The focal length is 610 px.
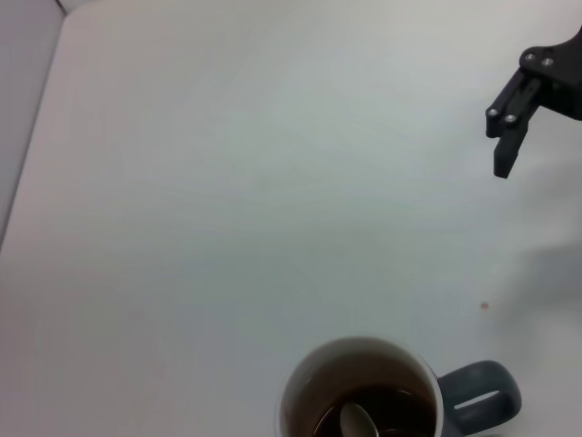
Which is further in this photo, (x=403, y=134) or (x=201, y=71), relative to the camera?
(x=201, y=71)

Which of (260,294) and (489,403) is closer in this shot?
(489,403)

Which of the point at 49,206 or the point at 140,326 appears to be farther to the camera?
the point at 49,206

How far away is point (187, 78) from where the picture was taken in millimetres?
609

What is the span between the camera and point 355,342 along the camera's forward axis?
1.003ft

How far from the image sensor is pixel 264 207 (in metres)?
0.485

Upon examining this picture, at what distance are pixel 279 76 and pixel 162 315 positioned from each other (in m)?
0.253

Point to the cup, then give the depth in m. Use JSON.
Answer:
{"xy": [295, 401], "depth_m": 0.311}

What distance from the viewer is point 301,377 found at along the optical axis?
30.8 centimetres

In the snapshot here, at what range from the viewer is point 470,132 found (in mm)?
473

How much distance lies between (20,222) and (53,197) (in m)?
0.036

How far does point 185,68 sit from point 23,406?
34.8 cm

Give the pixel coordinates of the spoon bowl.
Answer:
(362, 436)

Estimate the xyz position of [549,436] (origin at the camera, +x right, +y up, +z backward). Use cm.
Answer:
(13.9, -11.8, -33.6)

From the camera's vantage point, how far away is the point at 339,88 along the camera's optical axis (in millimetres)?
541

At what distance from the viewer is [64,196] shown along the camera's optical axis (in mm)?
556

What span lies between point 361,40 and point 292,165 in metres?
0.151

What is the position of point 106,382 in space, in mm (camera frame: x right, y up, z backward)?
(-131, -116, -432)

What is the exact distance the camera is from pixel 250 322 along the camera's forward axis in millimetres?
428
